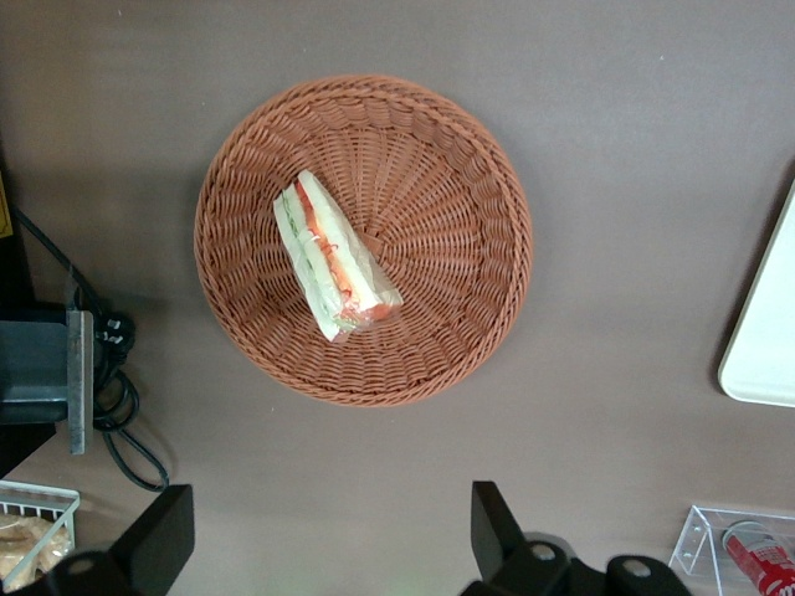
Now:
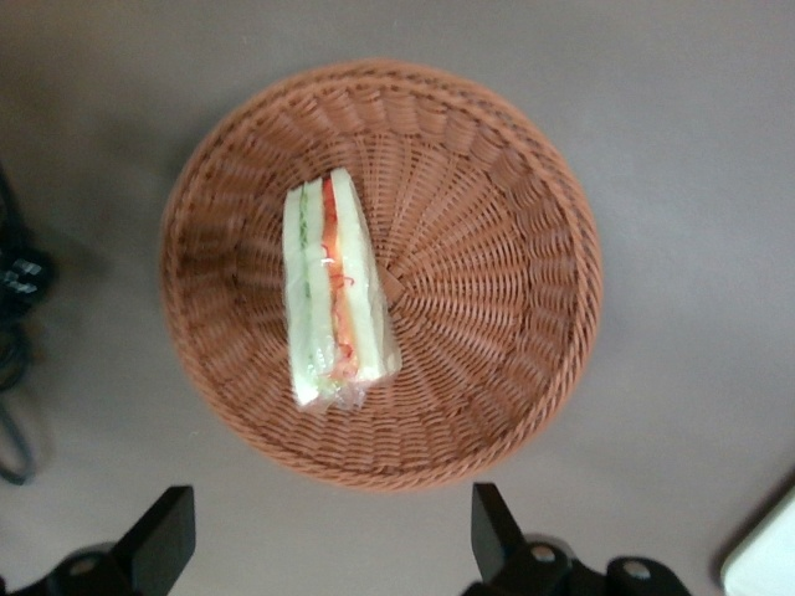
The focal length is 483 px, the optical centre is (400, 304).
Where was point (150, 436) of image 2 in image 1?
[242, 423]
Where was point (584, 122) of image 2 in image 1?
[470, 67]
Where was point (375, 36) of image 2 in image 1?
[294, 64]
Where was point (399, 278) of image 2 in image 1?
[376, 236]
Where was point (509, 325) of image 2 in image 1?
[472, 242]
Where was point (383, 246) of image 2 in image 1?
[356, 216]
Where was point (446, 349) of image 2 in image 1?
[432, 277]
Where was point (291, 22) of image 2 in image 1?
[231, 78]
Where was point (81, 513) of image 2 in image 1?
[213, 498]
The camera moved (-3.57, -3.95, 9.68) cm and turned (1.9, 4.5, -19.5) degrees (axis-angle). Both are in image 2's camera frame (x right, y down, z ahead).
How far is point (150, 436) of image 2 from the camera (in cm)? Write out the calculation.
In image 1: (242, 423)
Lens distortion: small
With the camera's turn undone = (242, 423) rotated by (-1.9, -4.5, 19.5) degrees = (163, 375)
Disparity in y = 375 - 436 = -61 px
Pixels from centre = 375 - 304 = 71 px
Depth = (focal length · move down - pixels from centre · move ahead) / disparity = (483 · (-3.95) - 71 · 9.68) / (-61) = (-1907.85 - 687.28) / (-61) = -2595.13 / (-61) = 42.5 cm
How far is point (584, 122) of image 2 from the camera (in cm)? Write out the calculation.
In image 1: (470, 67)
Lens distortion: small
With the camera's turn undone = (470, 67) rotated by (-1.9, -4.5, 19.5) degrees = (502, 119)
Disparity in x = 502 - 584 = -82 px
Pixels from centre = 502 - 400 = 102 px
Depth = (focal length · move right - pixels from centre · move ahead) / disparity = (483 · (-3.57) - 102 · 9.68) / (-82) = (-1724.31 - 987.36) / (-82) = -2711.67 / (-82) = 33.1 cm
